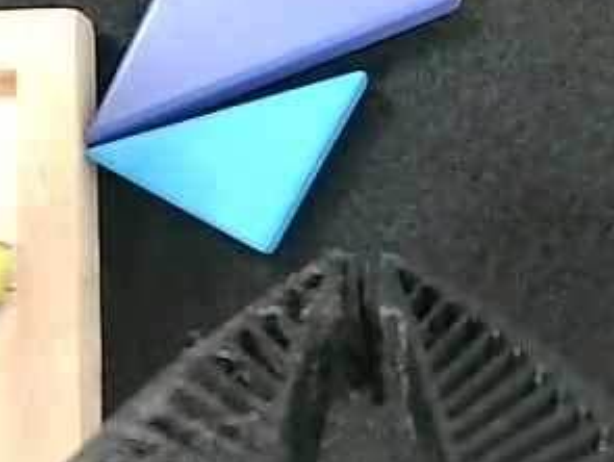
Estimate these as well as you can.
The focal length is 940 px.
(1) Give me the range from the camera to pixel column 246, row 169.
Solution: approximately 163 mm
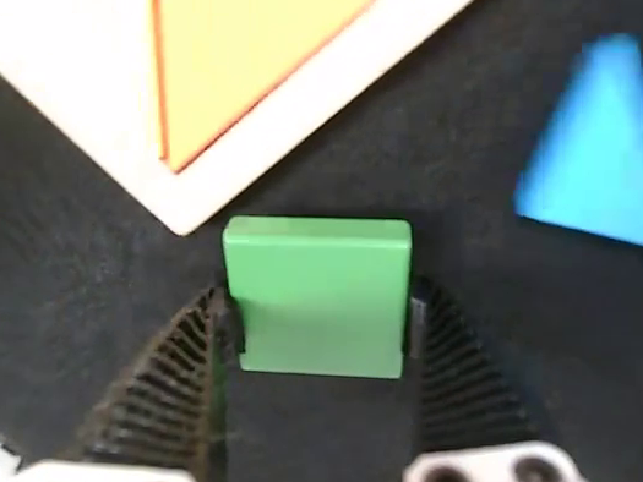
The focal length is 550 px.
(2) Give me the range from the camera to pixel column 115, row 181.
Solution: approximately 130 mm
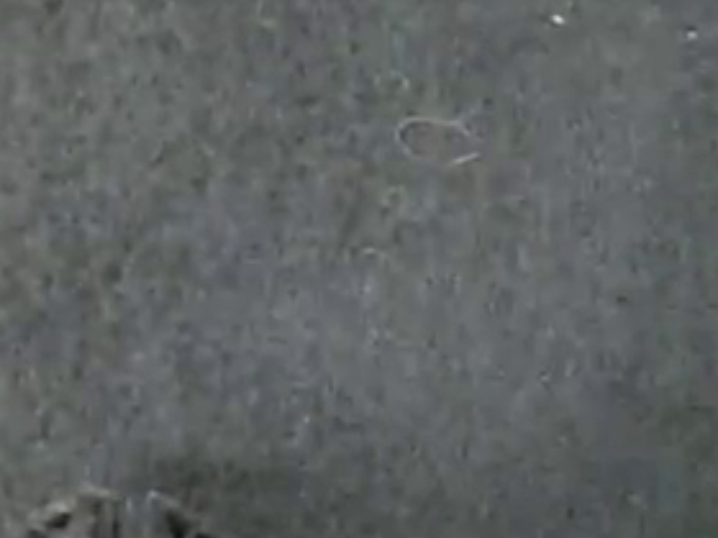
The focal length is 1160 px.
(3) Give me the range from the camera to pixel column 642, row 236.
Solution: approximately 150 mm
